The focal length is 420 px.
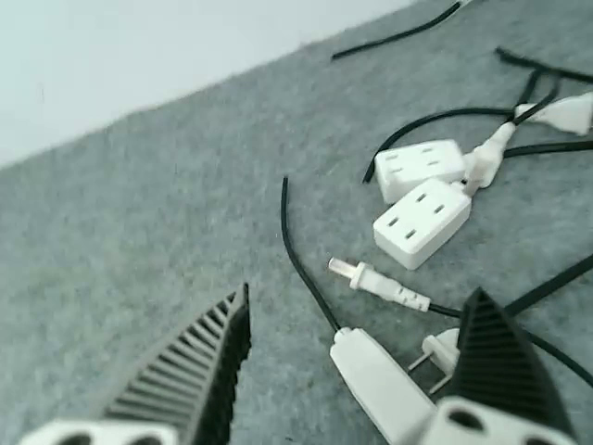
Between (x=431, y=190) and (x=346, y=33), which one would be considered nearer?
(x=431, y=190)

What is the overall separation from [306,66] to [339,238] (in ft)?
0.678

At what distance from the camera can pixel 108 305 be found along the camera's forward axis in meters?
0.276

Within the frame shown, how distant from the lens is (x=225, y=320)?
103 mm

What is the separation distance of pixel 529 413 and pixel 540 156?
8.39 inches

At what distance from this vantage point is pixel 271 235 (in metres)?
0.271

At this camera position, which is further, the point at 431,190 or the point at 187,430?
the point at 431,190

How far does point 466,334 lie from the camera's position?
9.7cm

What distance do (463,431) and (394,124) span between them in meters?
0.259

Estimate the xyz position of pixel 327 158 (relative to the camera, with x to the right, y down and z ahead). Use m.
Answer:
(0.023, -0.046, 0.301)

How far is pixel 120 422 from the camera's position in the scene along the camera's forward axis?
0.074 m

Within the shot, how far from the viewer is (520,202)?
231 millimetres

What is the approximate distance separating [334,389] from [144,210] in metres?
0.207

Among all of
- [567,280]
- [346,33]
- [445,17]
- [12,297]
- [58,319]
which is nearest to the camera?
[567,280]

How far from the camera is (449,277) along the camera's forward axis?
216 millimetres

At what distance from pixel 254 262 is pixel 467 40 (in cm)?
25.1

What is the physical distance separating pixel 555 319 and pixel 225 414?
165 mm

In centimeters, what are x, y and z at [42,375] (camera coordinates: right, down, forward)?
(-15.6, 9.4, 25.8)

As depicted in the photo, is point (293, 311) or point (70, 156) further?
point (70, 156)

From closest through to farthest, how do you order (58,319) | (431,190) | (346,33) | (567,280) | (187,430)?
(187,430) < (567,280) < (431,190) < (58,319) < (346,33)

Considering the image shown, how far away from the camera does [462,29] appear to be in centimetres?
35.2

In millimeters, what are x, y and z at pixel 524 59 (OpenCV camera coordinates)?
(163, -115, 297)

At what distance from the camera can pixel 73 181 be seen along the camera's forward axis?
0.384 m
